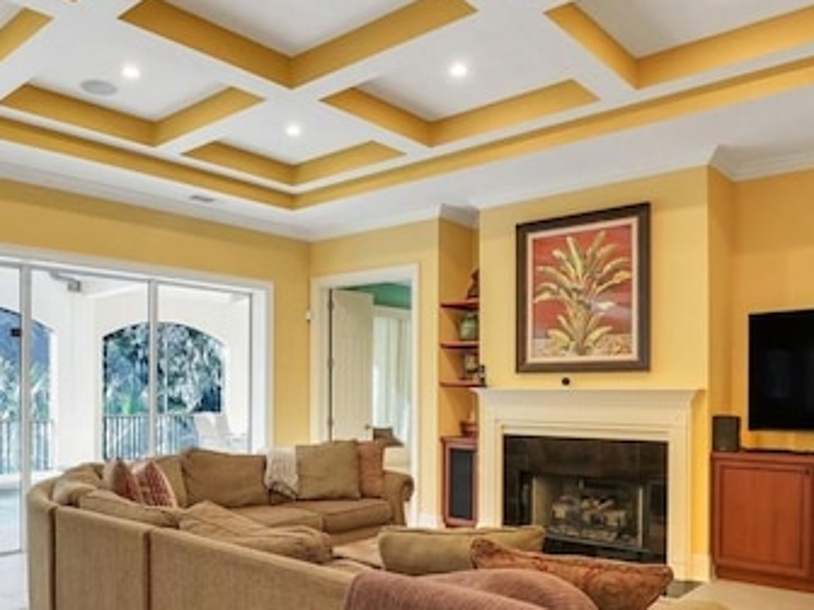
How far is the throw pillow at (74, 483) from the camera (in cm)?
343.7
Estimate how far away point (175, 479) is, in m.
4.760
